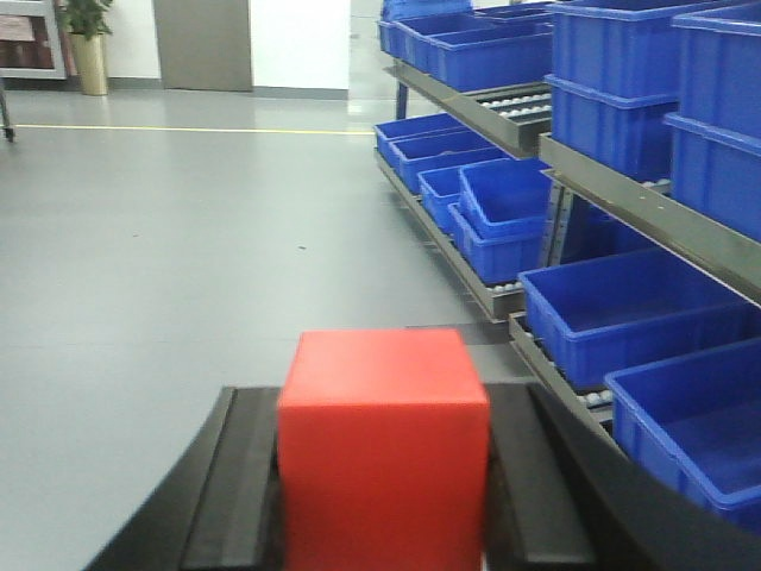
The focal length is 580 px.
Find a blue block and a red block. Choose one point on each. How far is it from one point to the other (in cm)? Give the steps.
Blue block: at (685, 411), depth: about 123.8 cm
Red block: at (384, 409), depth: about 8.8 cm
Gap in the image plane: about 70.6 cm
Depth gap = 123.8 - 8.8 = 115.0 cm
Straight-line distance = sqrt(gap in the image plane^2 + depth gap^2) = sqrt(70.6^2 + 115.0^2) = 134.9 cm
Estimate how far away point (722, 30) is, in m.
0.87
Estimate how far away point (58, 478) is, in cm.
134.7
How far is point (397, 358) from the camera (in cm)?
9.9
